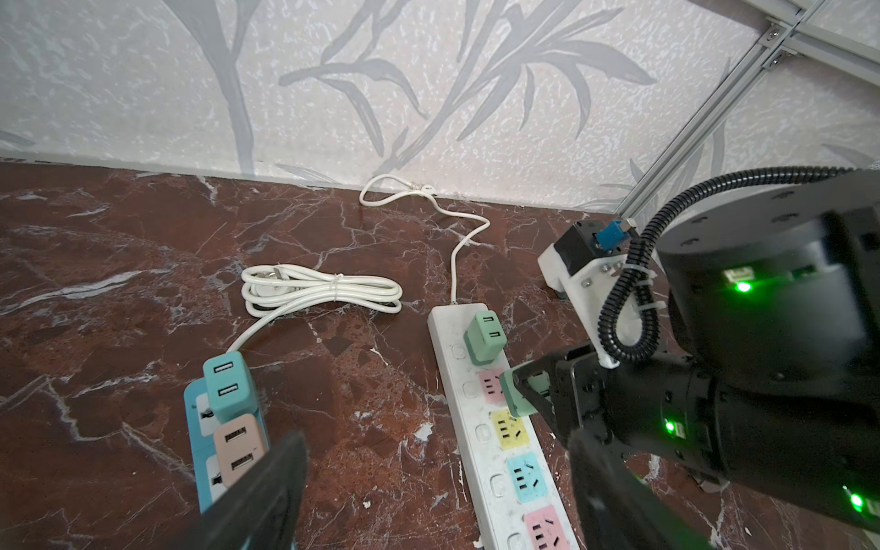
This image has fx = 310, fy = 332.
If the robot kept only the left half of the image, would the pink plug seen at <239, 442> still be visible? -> yes
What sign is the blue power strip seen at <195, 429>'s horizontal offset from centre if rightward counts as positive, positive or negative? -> negative
